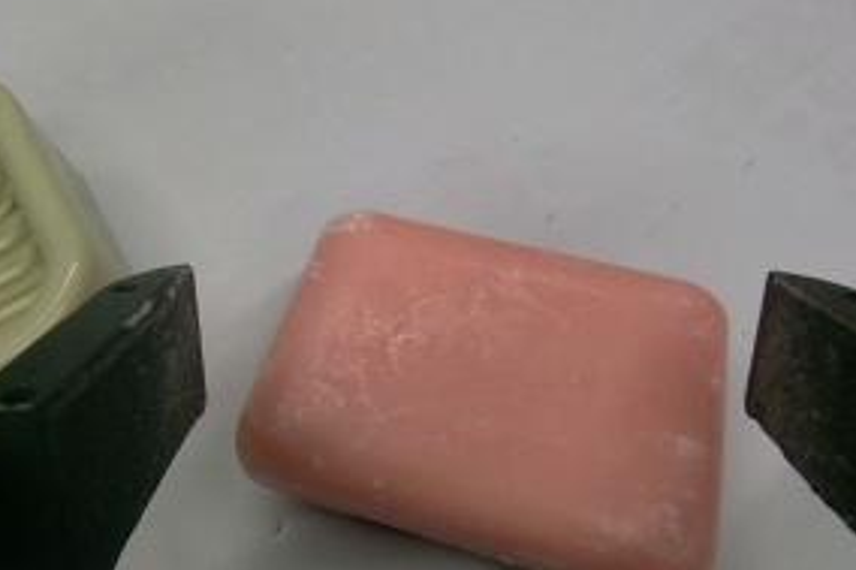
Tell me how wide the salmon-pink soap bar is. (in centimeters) The span of the salmon-pink soap bar from edge to edge is 5.2 cm.
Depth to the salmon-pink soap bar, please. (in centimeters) Along the camera's viewing axis, the salmon-pink soap bar is 10.5 cm out.
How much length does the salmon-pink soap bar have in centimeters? End to end, the salmon-pink soap bar spans about 7.4 cm.
